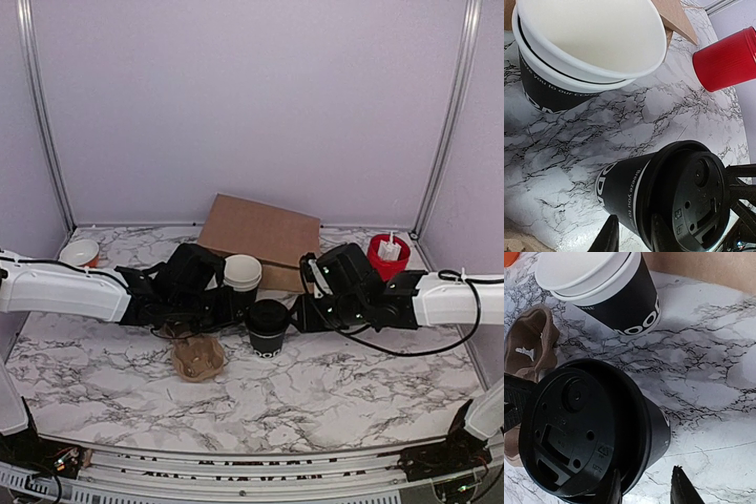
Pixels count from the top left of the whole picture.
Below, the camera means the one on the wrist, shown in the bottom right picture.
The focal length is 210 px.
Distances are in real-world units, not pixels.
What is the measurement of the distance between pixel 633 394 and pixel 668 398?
0.115 m

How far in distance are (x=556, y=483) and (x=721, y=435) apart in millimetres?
150

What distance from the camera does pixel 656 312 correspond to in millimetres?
214

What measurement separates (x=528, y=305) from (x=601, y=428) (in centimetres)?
35.4

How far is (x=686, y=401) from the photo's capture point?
0.667ft

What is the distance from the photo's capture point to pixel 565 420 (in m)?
0.107

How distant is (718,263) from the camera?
19.6 centimetres

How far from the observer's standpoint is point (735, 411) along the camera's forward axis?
0.182m

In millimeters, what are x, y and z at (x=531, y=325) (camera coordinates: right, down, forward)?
(-147, -77, 285)

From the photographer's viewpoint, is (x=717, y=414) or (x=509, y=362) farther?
(x=509, y=362)

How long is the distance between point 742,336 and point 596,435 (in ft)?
0.580

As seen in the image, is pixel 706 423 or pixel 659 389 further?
pixel 659 389

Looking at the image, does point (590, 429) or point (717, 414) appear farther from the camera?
point (717, 414)

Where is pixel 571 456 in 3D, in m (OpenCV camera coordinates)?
(-0.030, 0.040, 0.100)

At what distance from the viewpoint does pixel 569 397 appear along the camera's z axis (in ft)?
0.367

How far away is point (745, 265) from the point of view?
0.178 meters

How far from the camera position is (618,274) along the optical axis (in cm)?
13.2
